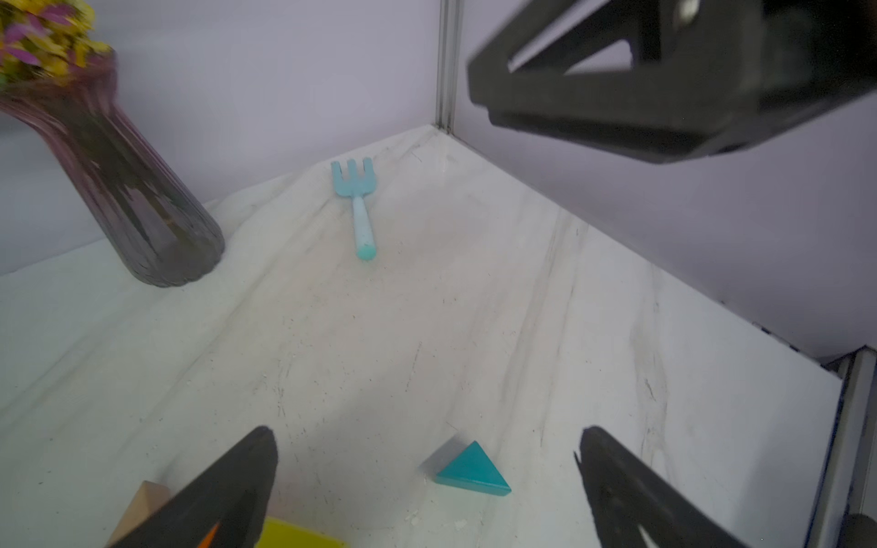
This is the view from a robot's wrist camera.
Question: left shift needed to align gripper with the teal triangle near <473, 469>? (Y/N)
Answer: N

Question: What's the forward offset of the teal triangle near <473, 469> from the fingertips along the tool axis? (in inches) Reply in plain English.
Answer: The axial distance from the jaws to the teal triangle near <473, 469> is 3.6 inches.

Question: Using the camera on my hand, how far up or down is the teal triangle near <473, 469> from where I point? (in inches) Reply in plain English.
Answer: In the tool frame, the up-or-down offset from the tool line to the teal triangle near <473, 469> is 6.2 inches down.

